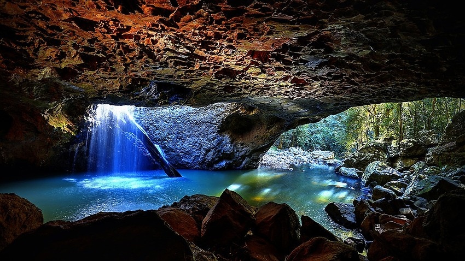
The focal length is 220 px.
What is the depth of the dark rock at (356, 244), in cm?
341.8
